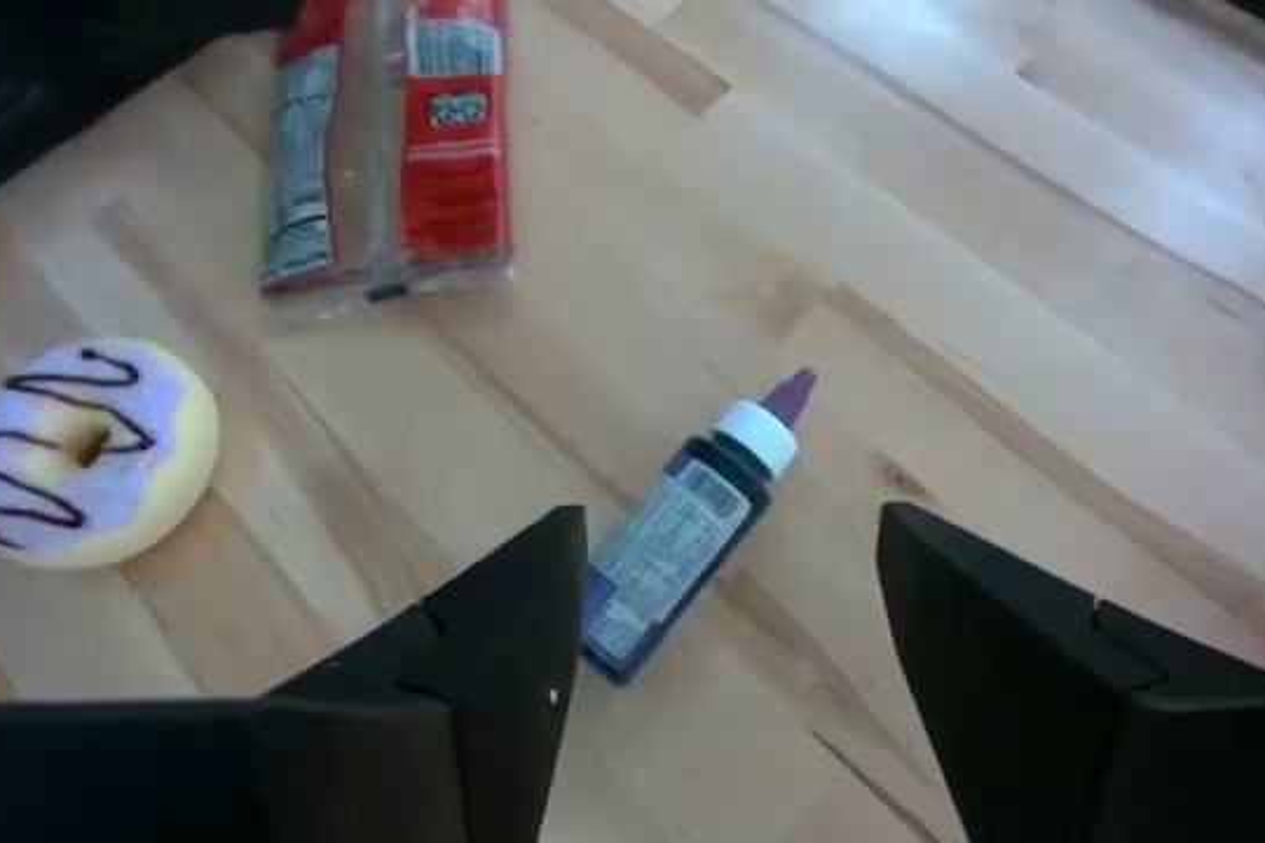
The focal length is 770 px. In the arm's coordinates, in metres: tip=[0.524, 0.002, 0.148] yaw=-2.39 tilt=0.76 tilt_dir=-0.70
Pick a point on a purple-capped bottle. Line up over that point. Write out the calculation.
Purple-capped bottle: at (668, 546)
Spot straight below the gripper: (761, 652)
Offset right in the picture ≈ -0.026 m
Offset up in the picture ≈ 0.027 m
Picture right, in the arm's axes = (cos(yaw), sin(yaw)) = (cos(-2.39), sin(-2.39)) = (-0.731, -0.683)
Picture up, in the arm's axes = (-sin(yaw), cos(yaw)) = (0.683, -0.731)
Move = offset right * picture right + offset up * picture up = -0.026 * (-0.731, -0.683) + 0.027 * (0.683, -0.731) = (0.037, -0.002) m
New position = tip + move = (0.524, 0.002) + (0.037, -0.002) = (0.561, 0.000) m
Distance to move = sqrt(0.037^2 + (-0.002)^2) = 0.037 m
Lined up already (within 0.02 m)? 0.037 >= 0.02, so no
